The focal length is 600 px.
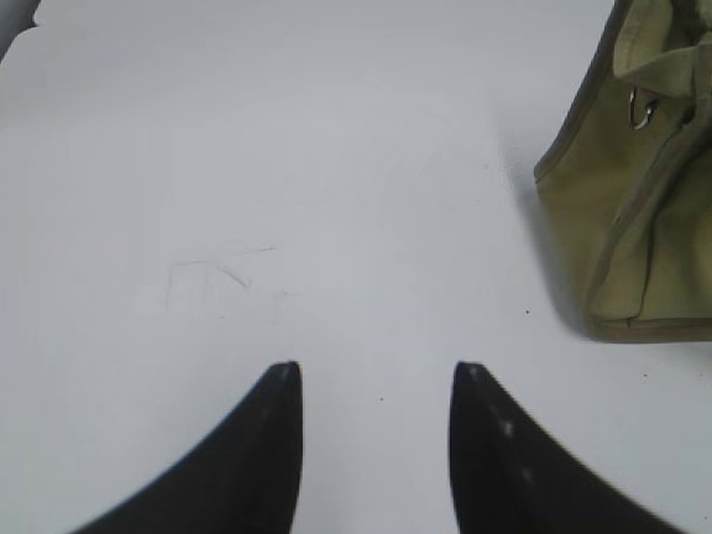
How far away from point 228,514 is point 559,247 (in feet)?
1.306

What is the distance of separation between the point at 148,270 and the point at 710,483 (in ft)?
1.228

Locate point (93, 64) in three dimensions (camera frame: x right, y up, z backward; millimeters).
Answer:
(-263, 202, -610)

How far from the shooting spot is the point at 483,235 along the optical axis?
46.3 cm

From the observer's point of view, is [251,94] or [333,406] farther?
[251,94]

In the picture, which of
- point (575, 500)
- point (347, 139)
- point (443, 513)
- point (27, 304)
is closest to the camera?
point (575, 500)

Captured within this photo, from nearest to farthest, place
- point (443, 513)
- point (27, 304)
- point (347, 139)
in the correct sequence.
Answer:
point (443, 513) < point (27, 304) < point (347, 139)

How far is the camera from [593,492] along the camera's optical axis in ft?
0.250

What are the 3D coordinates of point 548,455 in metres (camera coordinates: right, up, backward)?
(0.027, -0.026, -0.085)

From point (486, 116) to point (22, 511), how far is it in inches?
18.39

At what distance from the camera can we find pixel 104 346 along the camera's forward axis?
0.391 meters

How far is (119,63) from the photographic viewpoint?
61.3cm

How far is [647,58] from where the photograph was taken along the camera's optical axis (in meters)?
0.328

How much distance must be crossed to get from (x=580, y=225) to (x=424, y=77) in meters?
0.270

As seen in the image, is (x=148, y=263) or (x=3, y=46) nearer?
(x=148, y=263)

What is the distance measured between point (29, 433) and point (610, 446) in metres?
0.331

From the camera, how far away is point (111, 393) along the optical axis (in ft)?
1.213

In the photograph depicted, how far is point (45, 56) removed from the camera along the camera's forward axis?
0.619 metres

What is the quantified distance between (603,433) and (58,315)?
350 millimetres

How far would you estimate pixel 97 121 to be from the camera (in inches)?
21.56

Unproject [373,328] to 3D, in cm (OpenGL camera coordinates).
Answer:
(1.2, -4.1, -40.5)

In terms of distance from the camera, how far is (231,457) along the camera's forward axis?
0.272ft

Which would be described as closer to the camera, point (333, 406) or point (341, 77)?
point (333, 406)
